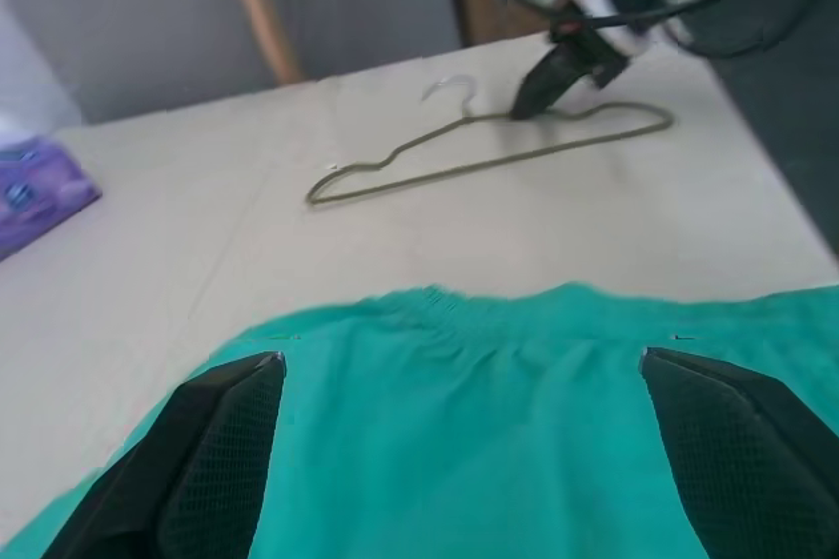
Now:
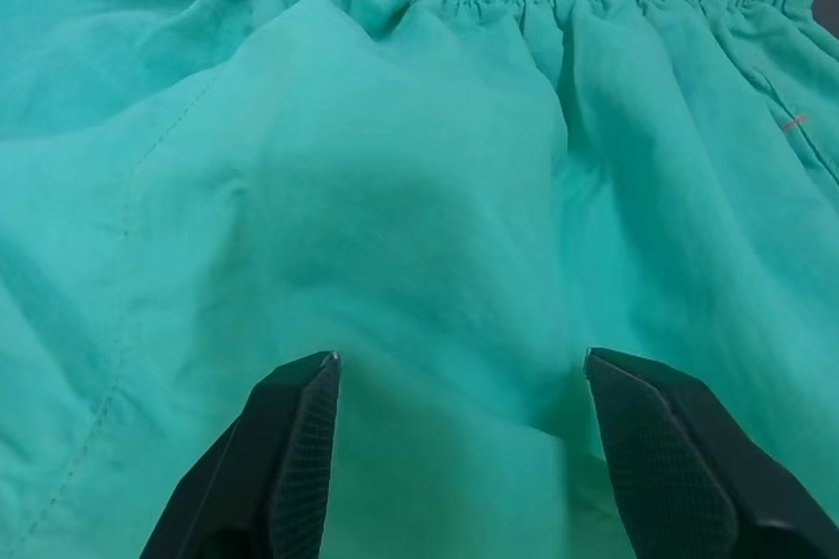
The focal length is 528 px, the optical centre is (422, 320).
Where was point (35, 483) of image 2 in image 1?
out of view
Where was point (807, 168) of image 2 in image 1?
out of view
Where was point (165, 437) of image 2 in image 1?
out of view
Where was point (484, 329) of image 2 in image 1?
out of view
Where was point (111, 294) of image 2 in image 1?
out of view
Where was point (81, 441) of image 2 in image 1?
out of view
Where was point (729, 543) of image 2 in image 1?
on the gripper
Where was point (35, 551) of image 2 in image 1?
out of view
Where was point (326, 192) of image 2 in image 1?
out of view
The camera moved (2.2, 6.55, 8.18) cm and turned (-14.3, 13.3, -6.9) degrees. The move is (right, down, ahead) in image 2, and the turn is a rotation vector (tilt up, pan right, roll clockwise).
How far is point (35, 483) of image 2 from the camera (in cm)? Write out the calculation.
Same point in image 1: out of view, so can't triangulate
Depth ~ 9.5 cm
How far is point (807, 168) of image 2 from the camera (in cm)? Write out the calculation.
Same point in image 1: out of view, so can't triangulate
Depth ~ 12.1 cm
